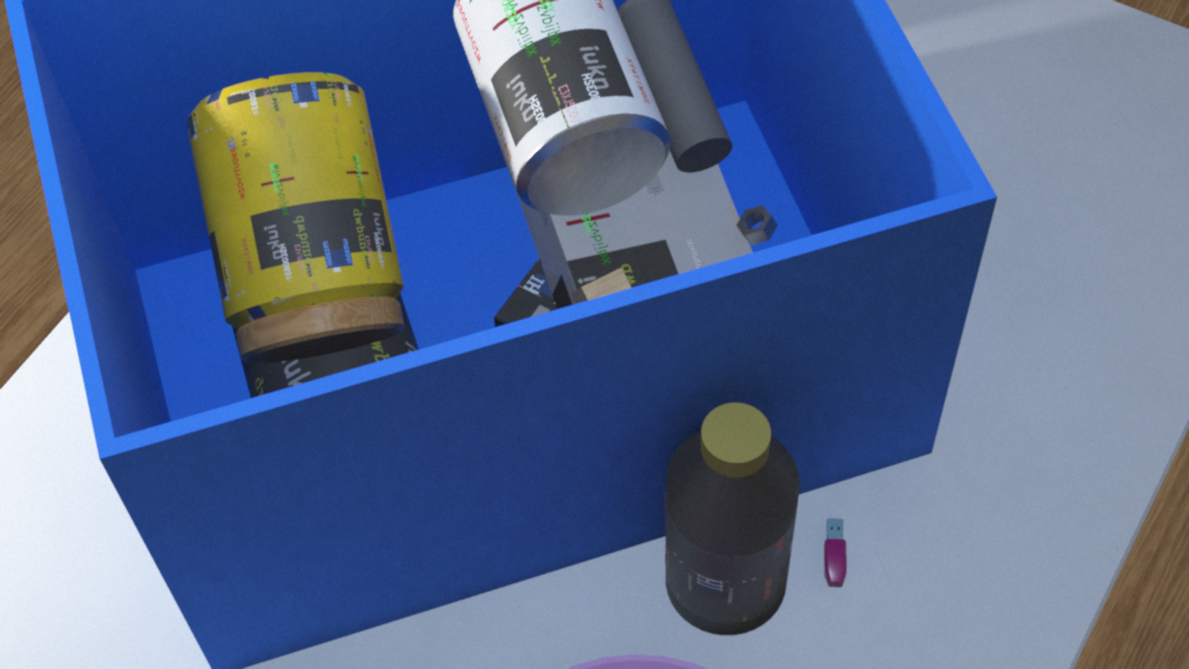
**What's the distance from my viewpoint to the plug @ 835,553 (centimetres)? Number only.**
90.6

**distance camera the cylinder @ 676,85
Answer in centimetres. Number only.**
88.4

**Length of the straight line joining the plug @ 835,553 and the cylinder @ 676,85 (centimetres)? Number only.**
24.5

